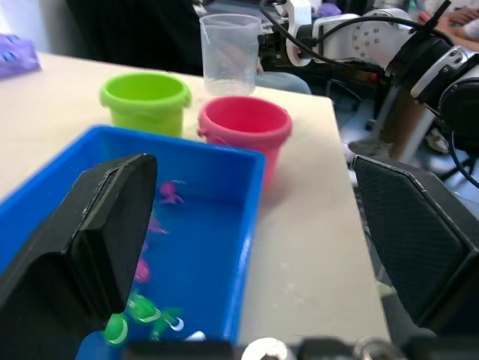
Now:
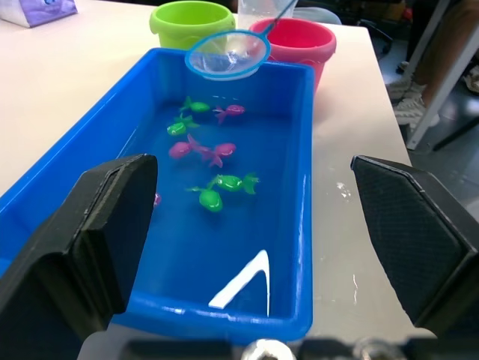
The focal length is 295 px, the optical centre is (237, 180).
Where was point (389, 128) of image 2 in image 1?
[348, 211]
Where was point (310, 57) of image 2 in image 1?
[262, 143]
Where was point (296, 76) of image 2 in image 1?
[245, 162]
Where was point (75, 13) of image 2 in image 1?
[39, 69]
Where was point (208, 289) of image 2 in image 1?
out of view
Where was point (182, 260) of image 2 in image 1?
out of view
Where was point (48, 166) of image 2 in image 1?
out of view
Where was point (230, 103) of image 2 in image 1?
[175, 185]
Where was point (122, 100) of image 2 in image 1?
[45, 188]
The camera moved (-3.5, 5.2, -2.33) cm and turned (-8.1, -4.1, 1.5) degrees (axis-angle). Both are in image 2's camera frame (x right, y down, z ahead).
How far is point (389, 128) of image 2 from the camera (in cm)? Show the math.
Same point in image 1: (348, 211)
Lens distortion: small
Corrected for the turn = (348, 211) rotated by (8.1, 4.1, -1.5) degrees = (373, 166)
Parallax in y = 166 - 128 = 38 px
Pixels from centre = 166 - 180 = -14 px
Depth = (focal length * move down - pixels from centre * move ahead) / parallax = (295 * 5.2 - (-14) * (-2.33)) / 38 = (1534 - 32.62) / 38 = 1501.38 / 38 = 39.5 cm
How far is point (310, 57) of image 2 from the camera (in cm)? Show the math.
Same point in image 1: (262, 143)
Lens distortion: small
Corrected for the turn = (262, 143) rotated by (8.1, 4.1, -1.5) degrees = (283, 98)
Parallax in y = 98 - 57 = 41 px
Pixels from centre = 98 - 180 = -82 px
Depth = (focal length * move down - pixels from centre * move ahead) / parallax = (295 * 5.2 - (-82) * (-2.33)) / 41 = (1534 - 191.06) / 41 = 1342.94 / 41 = 32.8 cm
